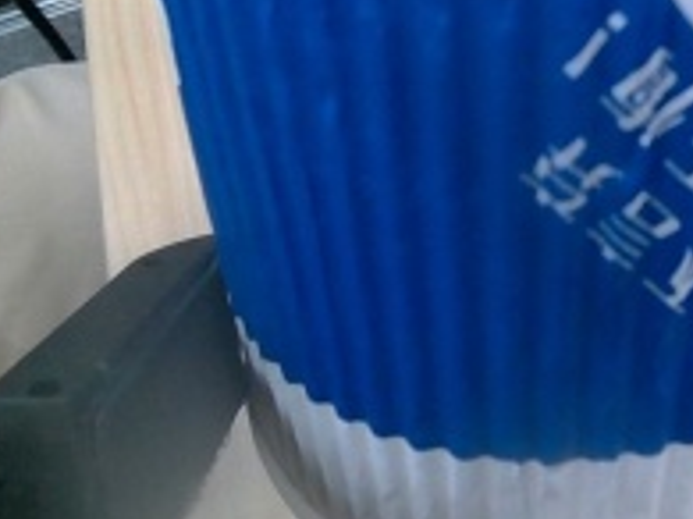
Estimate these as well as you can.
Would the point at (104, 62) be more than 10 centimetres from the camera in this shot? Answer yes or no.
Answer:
yes
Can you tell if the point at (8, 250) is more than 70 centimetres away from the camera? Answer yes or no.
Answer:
no
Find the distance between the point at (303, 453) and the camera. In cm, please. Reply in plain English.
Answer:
From the lens, the point at (303, 453) is about 8.1 centimetres away.
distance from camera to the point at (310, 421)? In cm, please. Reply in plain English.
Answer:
The point at (310, 421) has a depth from the camera of 7.7 centimetres.
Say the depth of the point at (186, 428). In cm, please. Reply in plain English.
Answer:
The estimated depth of the point at (186, 428) from the camera is 8.1 centimetres.
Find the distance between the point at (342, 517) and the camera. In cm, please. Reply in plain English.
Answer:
Relative to the camera, the point at (342, 517) sits at a depth of 8.1 centimetres.
